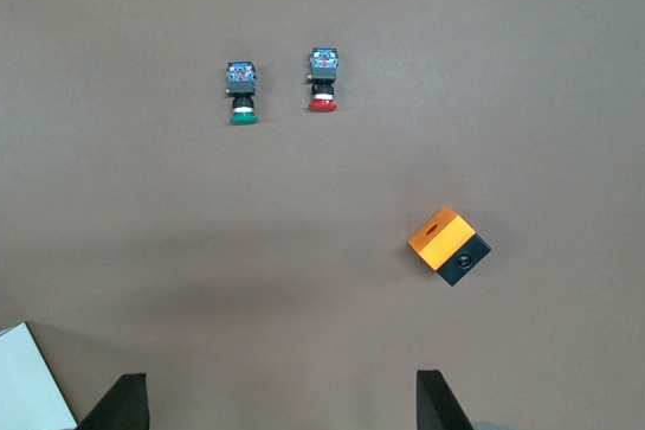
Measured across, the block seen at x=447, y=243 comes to nine centimetres.
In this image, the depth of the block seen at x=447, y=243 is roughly fifty-eight centimetres.
